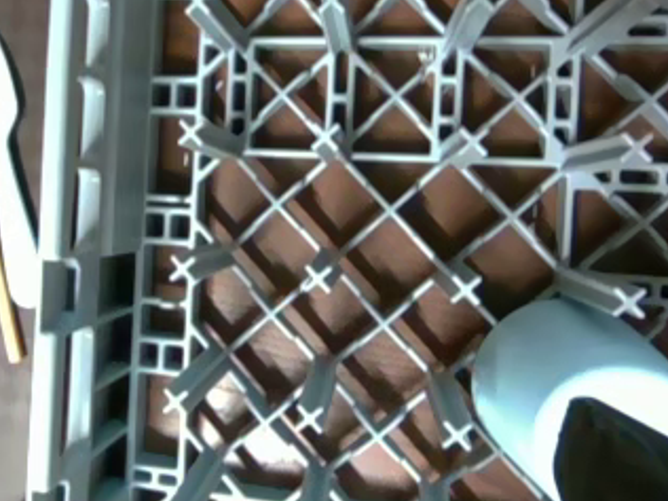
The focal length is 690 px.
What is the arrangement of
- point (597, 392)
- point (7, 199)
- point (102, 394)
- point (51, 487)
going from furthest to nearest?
point (7, 199) > point (102, 394) > point (51, 487) > point (597, 392)

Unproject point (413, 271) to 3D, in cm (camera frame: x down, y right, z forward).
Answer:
(1.0, 3.6, 34.6)

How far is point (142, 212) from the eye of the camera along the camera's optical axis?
0.339 meters

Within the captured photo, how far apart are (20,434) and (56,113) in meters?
0.202

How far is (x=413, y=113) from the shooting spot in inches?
13.06

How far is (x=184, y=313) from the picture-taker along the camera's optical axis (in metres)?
0.349

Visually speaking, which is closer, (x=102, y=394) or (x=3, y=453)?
(x=102, y=394)

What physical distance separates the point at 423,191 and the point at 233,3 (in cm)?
13.5

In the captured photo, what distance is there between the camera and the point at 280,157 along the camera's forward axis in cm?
34.2

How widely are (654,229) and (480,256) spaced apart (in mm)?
73

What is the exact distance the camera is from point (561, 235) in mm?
335

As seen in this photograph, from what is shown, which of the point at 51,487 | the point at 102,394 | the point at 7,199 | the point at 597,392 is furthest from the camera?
the point at 7,199

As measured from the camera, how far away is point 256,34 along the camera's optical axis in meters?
0.339

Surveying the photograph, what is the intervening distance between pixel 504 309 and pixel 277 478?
0.140m

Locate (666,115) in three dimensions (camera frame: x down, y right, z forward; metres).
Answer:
(-0.059, 0.140, 0.320)

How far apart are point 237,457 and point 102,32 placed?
221 mm

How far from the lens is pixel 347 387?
0.347m

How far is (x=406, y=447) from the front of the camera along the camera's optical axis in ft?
1.150

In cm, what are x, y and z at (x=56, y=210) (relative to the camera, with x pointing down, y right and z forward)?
(-1.6, -11.1, 26.1)

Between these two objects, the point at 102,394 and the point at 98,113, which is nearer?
the point at 98,113

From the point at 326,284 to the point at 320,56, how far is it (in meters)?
0.112

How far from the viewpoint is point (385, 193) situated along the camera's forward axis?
0.343 metres

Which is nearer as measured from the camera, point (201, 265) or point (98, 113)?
point (98, 113)
